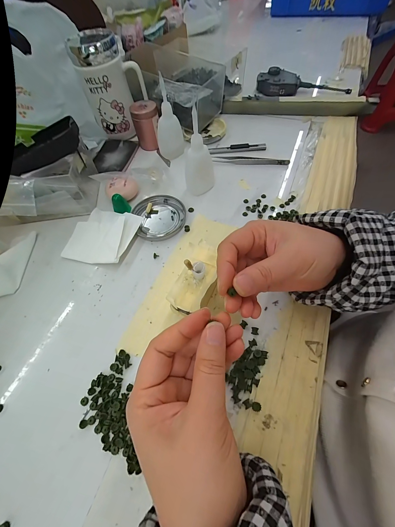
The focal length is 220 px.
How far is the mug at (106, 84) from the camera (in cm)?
37.9
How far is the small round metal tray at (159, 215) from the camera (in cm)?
31.9
